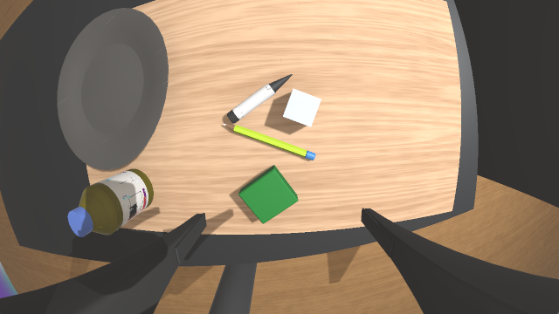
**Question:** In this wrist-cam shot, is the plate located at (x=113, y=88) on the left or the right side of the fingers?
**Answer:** left

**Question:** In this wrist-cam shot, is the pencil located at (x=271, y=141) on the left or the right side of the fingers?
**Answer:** left

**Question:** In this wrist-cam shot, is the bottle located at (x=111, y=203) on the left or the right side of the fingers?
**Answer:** left

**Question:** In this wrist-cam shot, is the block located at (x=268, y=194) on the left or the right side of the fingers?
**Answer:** left

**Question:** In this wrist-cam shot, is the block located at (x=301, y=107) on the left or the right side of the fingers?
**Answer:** right

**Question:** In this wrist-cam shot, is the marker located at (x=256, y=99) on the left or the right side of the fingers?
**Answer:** left

